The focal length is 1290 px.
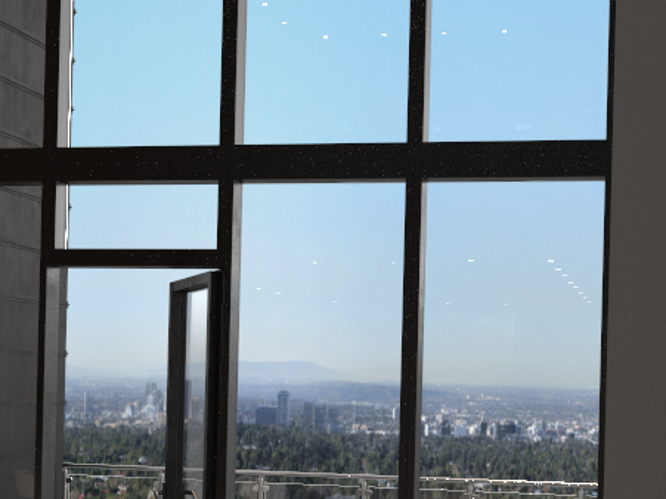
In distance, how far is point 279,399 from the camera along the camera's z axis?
229 inches

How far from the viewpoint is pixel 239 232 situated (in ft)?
19.5

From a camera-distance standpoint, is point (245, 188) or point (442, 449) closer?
point (442, 449)

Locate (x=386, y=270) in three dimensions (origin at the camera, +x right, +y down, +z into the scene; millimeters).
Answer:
(237, 98, 5744)

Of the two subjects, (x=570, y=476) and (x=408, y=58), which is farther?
(x=408, y=58)

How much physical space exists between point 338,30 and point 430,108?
0.56m

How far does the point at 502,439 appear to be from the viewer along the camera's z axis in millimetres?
5528

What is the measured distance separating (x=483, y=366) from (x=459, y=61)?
4.41 ft

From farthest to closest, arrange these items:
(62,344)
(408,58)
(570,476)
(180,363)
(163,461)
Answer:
(163,461)
(62,344)
(180,363)
(408,58)
(570,476)

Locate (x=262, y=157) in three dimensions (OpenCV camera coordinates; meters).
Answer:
(-0.31, -0.40, 5.84)

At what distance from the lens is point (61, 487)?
1108 centimetres

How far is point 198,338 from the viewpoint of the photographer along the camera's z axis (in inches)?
247

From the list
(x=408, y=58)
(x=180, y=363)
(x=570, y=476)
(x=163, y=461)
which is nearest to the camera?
(x=570, y=476)

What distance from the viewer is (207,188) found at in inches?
236

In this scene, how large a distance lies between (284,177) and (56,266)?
1168mm

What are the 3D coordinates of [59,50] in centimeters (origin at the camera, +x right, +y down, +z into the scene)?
(-125, -90, 616)

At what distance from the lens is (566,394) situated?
18.0ft

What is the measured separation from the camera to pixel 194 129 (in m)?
6.05

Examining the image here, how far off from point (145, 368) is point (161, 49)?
1871 cm

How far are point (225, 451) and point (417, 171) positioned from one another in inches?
58.9

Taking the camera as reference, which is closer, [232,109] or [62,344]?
[232,109]

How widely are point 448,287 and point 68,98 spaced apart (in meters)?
2.02

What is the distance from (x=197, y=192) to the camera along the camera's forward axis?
602 cm
